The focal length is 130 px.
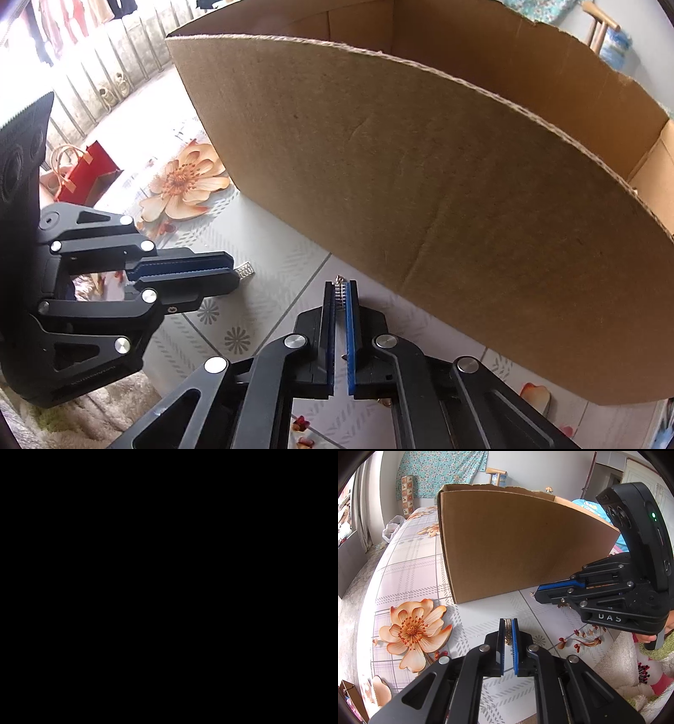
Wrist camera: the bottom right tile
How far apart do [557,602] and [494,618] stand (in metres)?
0.070

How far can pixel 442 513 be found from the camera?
6.2 centimetres

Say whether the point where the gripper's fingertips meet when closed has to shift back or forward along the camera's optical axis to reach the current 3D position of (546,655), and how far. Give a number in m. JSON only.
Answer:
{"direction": "back", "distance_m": 0.061}

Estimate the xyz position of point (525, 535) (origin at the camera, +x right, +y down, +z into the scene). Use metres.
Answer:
(0.016, -0.047, 0.100)

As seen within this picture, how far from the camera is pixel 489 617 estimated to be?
5.32 inches

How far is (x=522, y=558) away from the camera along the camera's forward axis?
0.122 metres

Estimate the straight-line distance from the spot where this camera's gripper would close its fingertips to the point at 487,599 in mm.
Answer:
39

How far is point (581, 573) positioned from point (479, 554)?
0.117 meters

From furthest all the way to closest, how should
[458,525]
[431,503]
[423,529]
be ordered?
1. [431,503]
2. [423,529]
3. [458,525]

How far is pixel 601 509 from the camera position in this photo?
54.8 cm

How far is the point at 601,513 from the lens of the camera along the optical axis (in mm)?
536

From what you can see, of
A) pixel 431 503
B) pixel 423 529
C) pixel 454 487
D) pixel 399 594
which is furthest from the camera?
pixel 431 503

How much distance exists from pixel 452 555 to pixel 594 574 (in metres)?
0.145

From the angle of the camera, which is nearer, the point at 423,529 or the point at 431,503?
the point at 423,529

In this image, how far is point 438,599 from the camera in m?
0.137

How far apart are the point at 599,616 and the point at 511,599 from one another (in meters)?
0.101

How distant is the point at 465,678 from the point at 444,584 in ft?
0.422

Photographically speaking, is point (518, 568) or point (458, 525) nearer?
point (458, 525)

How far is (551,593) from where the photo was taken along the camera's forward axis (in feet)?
0.455

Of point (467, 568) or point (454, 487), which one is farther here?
point (454, 487)

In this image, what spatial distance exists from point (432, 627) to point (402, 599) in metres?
0.062

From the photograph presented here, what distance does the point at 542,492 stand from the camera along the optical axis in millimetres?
260

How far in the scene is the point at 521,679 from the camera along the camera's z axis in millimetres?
97

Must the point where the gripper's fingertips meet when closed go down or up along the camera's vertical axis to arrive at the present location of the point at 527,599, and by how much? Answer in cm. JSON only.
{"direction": "up", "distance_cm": 2.6}

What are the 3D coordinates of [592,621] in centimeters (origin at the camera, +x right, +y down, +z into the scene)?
(7.1, 2.4, 8.7)

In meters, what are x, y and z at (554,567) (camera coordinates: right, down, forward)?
(0.062, -0.032, 0.157)

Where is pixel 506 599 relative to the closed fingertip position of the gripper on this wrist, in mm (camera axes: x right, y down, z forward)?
(0, -26, 23)
